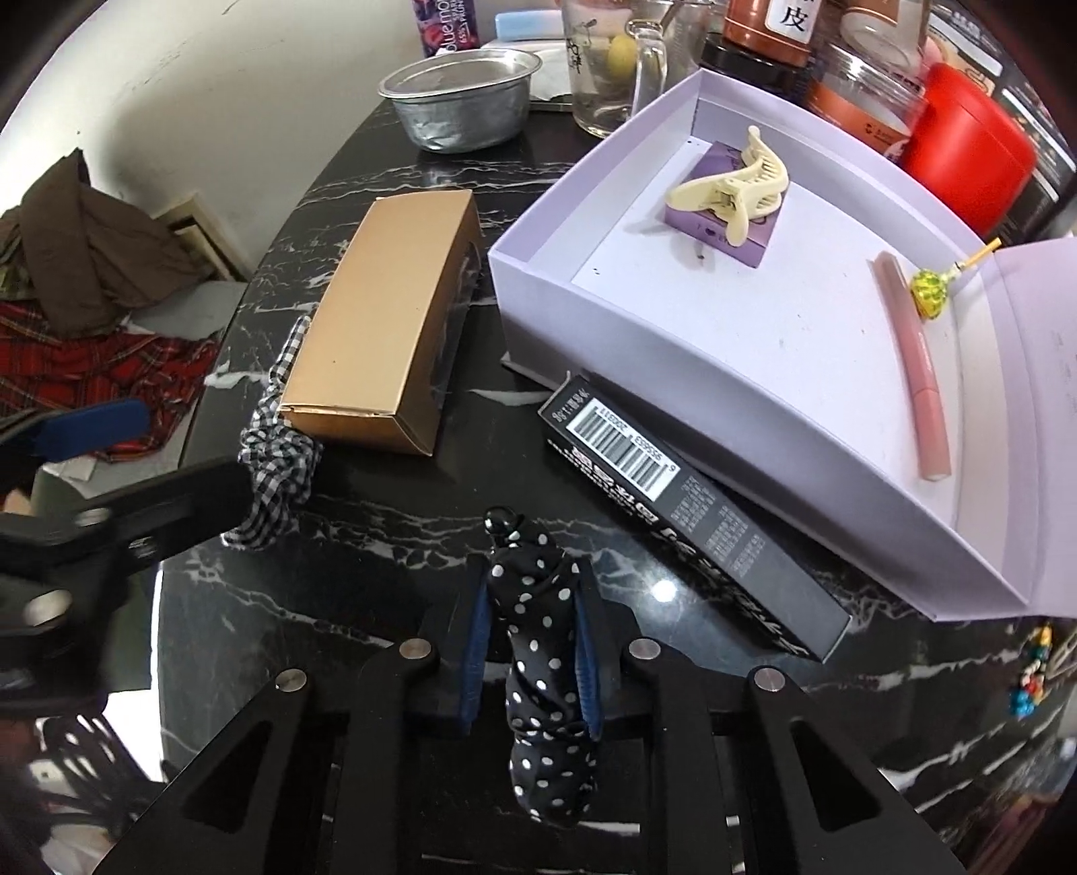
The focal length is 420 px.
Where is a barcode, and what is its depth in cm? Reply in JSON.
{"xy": [596, 423], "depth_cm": 11.5}
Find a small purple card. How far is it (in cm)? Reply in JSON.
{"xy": [705, 226], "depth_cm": 15.4}
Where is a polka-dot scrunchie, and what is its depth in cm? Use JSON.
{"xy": [532, 581], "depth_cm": 10.5}
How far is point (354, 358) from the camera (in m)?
0.11
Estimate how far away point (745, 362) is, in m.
0.14
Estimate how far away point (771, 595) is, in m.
0.10
